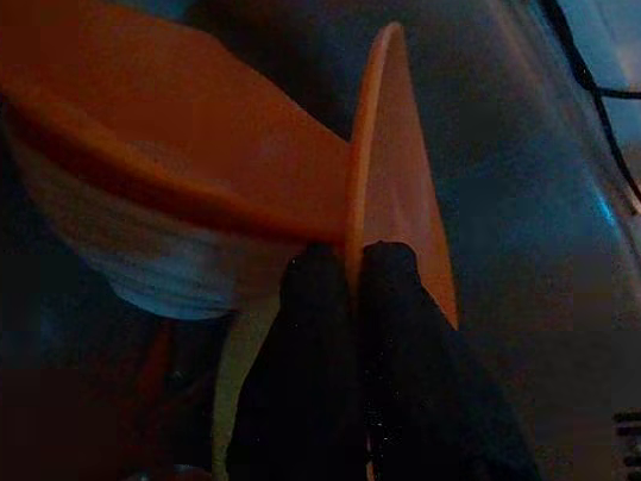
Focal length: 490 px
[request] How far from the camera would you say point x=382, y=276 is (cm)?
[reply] Around 8.2 cm.
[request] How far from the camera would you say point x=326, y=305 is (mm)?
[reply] Around 72 mm.
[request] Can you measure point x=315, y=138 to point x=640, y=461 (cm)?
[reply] Around 32.0 cm.
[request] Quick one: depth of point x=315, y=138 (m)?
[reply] Around 0.194 m.
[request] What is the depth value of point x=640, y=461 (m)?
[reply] Around 0.329 m.
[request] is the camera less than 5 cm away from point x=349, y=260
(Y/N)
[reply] N.
